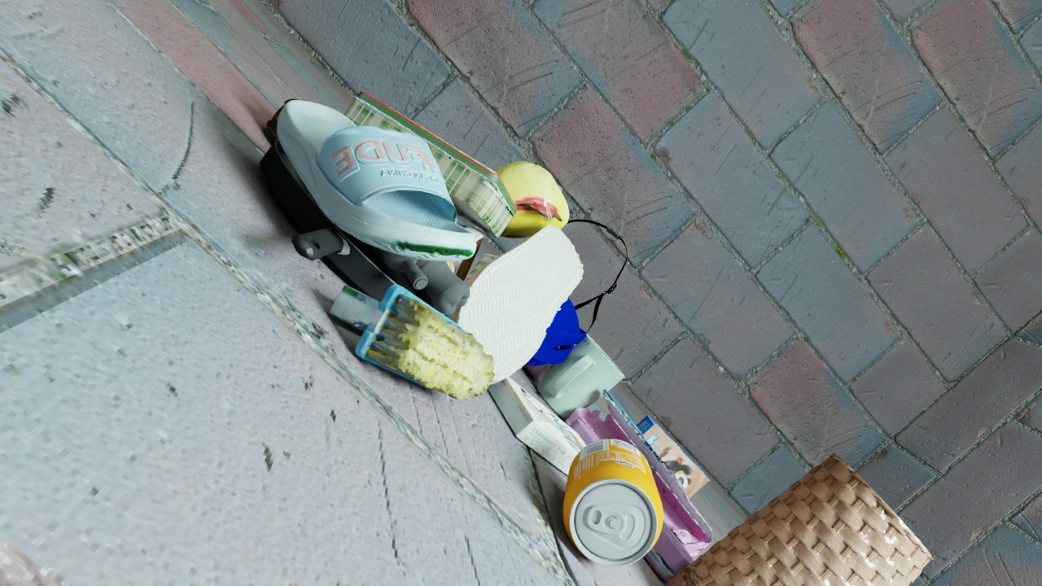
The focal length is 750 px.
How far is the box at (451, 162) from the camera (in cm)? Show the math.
Edges: (358, 94), (513, 218)
Real span across the line of sight ≈ 22.5 cm
Apparent span = √((513 - 358)² + (218 - 94)²) = 198 px
Depth = focal length × real span / apparent span = 750 × 22.5 / 198 = 85.2 cm
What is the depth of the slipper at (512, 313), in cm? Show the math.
Edges: (460, 327), (578, 254)
Real span across the line of sight ≈ 15.2 cm
Apparent span = √((578 - 460)² + (327 - 254)²) = 139 px
Depth = focal length × real span / apparent span = 750 × 15.2 / 139 = 82.0 cm
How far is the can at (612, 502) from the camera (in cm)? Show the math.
Edges: (612, 438), (612, 565)
Real span across the line of sight ≈ 10.8 cm
Apparent span = 565 - 438 = 127 px
Depth = focal length × real span / apparent span = 750 × 10.8 / 127 = 63.8 cm
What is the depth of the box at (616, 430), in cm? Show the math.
Edges: (585, 408), (678, 571)
Real span across the line of sight ≈ 21.2 cm
Apparent span = √((678 - 585)² + (571 - 408)²) = 188 px
Depth = focal length × real span / apparent span = 750 × 21.2 / 188 = 84.6 cm
